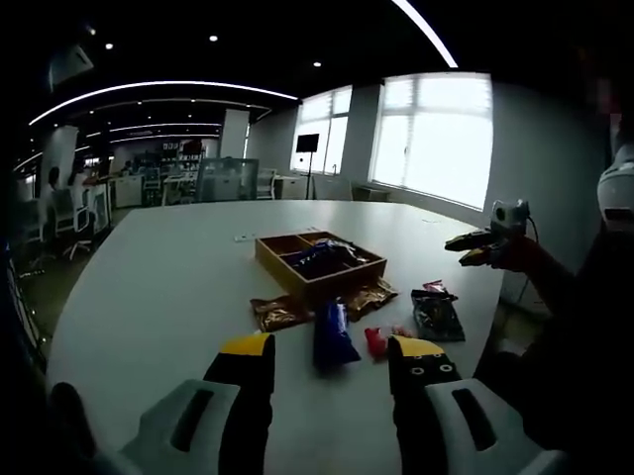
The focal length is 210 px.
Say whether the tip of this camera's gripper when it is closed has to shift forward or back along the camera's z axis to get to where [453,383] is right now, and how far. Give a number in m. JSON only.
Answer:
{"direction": "back", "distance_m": 0.074}

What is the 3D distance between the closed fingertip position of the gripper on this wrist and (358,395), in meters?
0.124

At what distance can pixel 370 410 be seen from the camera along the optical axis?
15.3cm

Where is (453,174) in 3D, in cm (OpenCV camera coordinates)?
(147.5, -78.6, 205.6)

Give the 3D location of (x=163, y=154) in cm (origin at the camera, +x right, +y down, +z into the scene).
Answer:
(-441.1, -231.1, 390.5)

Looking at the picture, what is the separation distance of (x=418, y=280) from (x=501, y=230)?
0.733ft

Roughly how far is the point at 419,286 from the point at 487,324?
17.9cm

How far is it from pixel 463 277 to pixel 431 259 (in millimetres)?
124

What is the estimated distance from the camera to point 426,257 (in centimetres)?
59.7

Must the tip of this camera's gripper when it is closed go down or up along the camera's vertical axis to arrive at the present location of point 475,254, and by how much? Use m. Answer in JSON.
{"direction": "up", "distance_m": 0.027}

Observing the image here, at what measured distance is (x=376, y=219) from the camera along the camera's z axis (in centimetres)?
106.0

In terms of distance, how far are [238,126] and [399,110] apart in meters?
4.124

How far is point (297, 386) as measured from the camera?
0.575 feet

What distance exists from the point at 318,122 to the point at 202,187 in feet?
10.799

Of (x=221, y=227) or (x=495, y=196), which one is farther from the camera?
(x=495, y=196)

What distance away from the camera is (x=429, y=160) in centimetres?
226.0

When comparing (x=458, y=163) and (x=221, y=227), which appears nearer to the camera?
(x=221, y=227)

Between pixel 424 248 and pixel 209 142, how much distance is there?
6.185 metres

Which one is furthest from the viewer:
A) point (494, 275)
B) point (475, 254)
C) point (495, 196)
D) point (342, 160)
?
point (342, 160)

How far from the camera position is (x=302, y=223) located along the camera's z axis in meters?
0.782

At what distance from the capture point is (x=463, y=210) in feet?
6.597

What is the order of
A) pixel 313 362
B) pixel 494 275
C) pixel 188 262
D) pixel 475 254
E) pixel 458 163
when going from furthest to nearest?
pixel 458 163, pixel 494 275, pixel 188 262, pixel 475 254, pixel 313 362

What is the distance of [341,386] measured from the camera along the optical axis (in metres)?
0.182

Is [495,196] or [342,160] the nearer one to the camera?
[495,196]

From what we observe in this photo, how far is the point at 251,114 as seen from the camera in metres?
4.759

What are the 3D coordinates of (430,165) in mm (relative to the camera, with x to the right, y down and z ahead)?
(1274, -942, 2260)

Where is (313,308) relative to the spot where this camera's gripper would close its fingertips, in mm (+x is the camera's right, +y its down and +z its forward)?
(-21, 54, 187)
